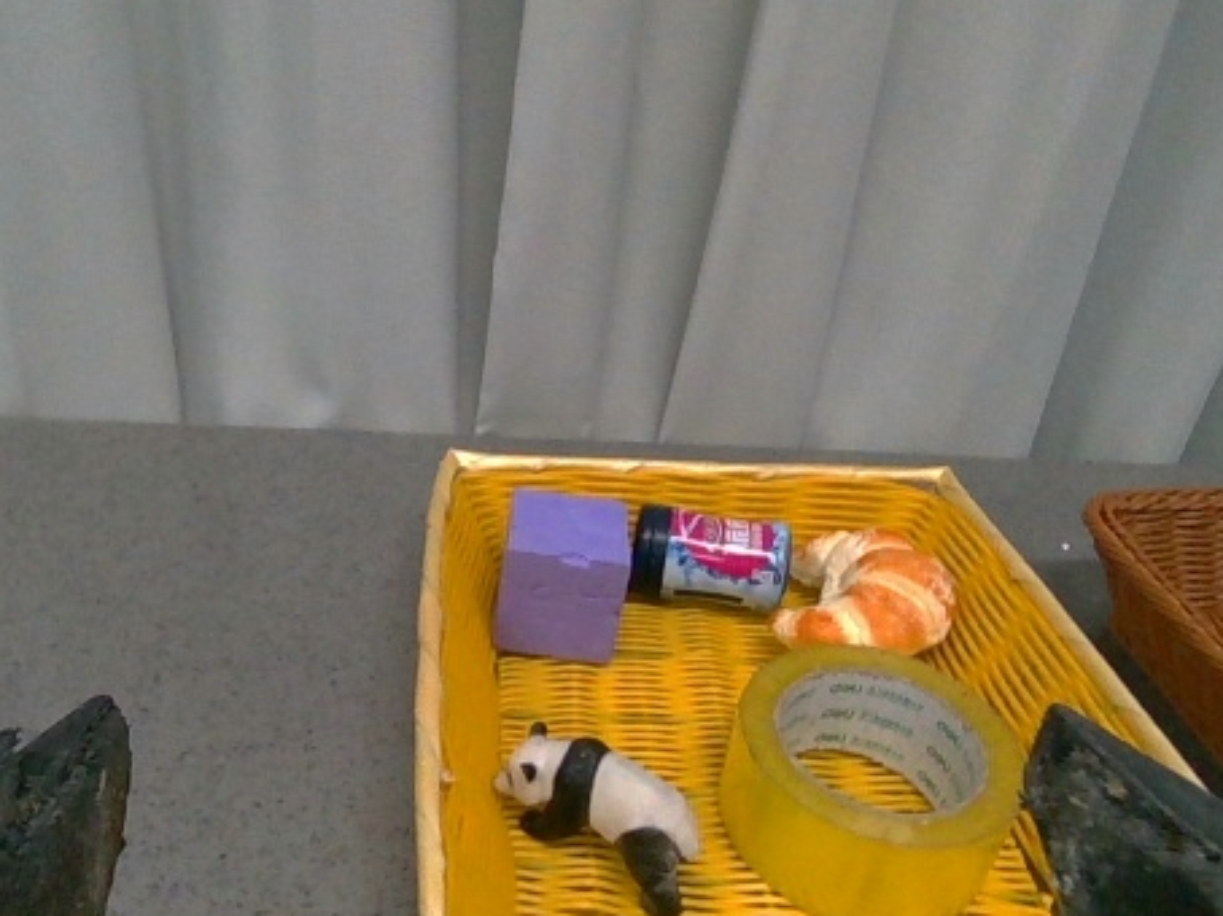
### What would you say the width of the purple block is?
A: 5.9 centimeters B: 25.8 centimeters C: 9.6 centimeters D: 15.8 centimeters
A

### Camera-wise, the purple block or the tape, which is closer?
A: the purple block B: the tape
B

